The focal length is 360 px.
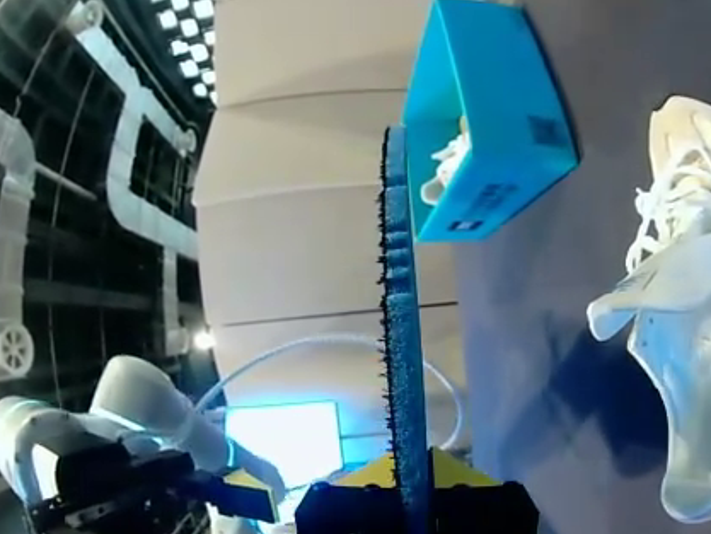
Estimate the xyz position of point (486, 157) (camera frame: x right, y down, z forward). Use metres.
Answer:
(0.139, -0.124, 0.365)

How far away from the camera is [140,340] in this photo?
4896mm

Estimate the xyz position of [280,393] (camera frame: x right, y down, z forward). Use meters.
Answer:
(-0.450, 0.707, 1.952)

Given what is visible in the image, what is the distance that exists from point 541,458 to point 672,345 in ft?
1.38

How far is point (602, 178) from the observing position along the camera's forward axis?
0.32 metres

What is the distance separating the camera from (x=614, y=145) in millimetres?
290

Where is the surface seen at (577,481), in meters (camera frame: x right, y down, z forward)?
(0.296, 0.291, 0.356)

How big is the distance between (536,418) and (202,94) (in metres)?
6.45

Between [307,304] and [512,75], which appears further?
[307,304]

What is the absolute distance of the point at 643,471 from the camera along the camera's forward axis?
0.768 feet

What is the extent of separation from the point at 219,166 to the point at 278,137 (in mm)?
380

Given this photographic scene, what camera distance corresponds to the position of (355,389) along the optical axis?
1.93 meters

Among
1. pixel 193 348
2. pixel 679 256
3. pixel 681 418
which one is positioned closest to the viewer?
pixel 679 256

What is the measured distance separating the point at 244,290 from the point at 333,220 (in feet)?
2.02

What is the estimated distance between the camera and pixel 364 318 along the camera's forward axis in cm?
192.7

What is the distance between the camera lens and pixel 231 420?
70.51 inches

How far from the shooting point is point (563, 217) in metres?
0.41

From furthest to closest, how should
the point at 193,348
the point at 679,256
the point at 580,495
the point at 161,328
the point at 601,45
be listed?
the point at 193,348
the point at 161,328
the point at 580,495
the point at 601,45
the point at 679,256

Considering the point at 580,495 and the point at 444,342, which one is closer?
the point at 580,495

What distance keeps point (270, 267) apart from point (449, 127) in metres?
1.38

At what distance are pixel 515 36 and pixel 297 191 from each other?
156.8 centimetres

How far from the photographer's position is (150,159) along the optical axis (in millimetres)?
5029

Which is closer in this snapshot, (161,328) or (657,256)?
(657,256)
